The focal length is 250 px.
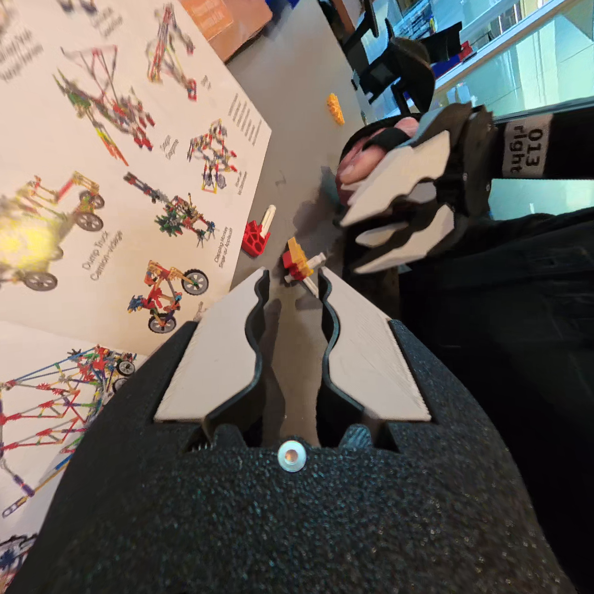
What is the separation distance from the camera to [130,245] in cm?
10.2

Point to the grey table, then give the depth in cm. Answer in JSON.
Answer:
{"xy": [299, 87], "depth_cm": 27.3}

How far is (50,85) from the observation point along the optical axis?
91 millimetres

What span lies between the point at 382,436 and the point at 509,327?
0.256 meters

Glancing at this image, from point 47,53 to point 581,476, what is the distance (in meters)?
0.376

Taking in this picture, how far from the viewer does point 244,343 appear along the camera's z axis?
3.30 inches

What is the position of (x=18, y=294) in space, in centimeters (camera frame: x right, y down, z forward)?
(-8.5, -0.1, 7.6)

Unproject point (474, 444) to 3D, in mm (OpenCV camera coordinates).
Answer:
(40, 34, 57)

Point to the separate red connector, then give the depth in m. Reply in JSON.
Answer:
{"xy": [255, 239], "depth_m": 0.164}

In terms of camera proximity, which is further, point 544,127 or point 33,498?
point 544,127

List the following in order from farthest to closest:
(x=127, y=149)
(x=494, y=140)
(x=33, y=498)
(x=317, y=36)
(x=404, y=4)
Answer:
(x=404, y=4), (x=317, y=36), (x=494, y=140), (x=127, y=149), (x=33, y=498)

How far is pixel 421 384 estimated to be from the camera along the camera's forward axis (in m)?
0.070

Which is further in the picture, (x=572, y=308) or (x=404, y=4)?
(x=404, y=4)

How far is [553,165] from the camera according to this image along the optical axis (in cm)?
16.7

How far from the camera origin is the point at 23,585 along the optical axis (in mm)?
40

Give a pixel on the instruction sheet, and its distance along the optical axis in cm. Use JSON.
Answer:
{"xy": [128, 161], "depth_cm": 10.7}

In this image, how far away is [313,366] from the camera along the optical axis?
0.625 ft

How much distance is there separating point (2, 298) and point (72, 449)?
0.050 m

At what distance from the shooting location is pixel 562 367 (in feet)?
0.673

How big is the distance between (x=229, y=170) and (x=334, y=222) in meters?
0.074
